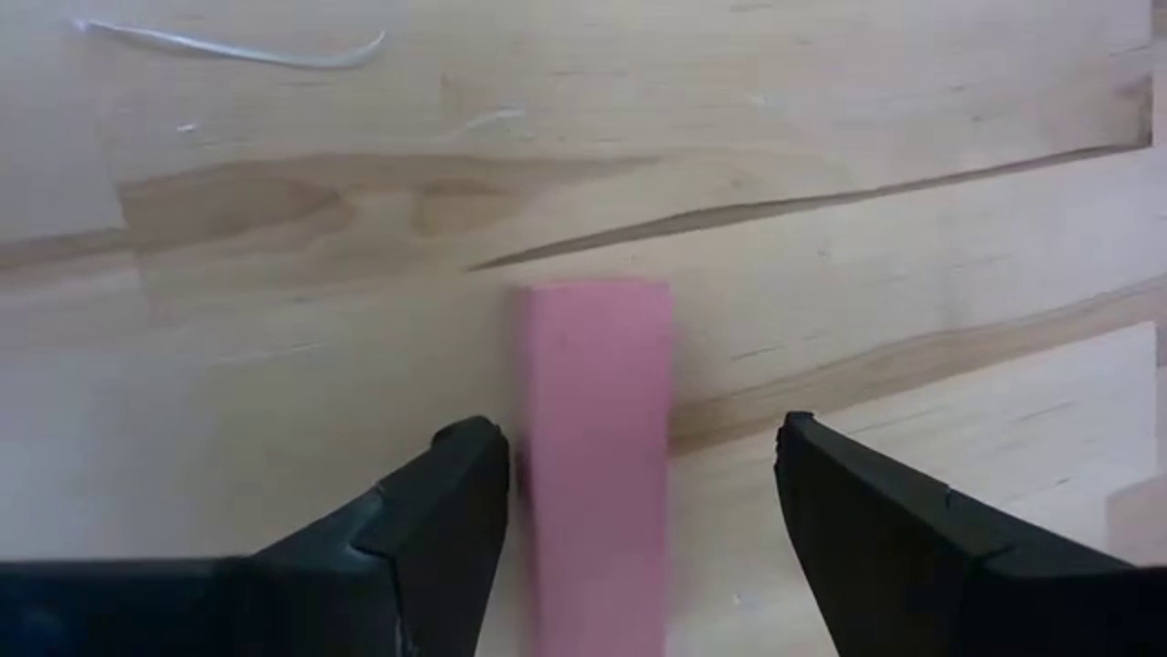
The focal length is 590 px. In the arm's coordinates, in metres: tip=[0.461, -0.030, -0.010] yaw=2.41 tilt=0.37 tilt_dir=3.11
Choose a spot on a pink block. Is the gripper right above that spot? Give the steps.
Pink block: pixel (593, 458)
Where the gripper would land: (643, 437)
Offset right in the picture ≈ -0.013 m
Offset up in the picture ≈ -0.001 m
Picture right, in the arm's axes = (cos(yaw), sin(yaw)) = (cos(2.41), sin(2.41)) = (-0.744, 0.668)
Picture up, in the arm's axes = (-sin(yaw), cos(yaw)) = (-0.668, -0.744)
Move = offset right × picture right + offset up × picture up = -0.013 × (-0.744, 0.668) + (-0.001) × (-0.668, -0.744) = (0.010, -0.008) m
New position = tip + move = (0.461, -0.030) + (0.010, -0.008) = (0.471, -0.038) m
Length of the move = √(0.010² + (-0.008)²) = 0.013 m
Lined up (within 0.02 m)? 0.013 < 0.02, so yes
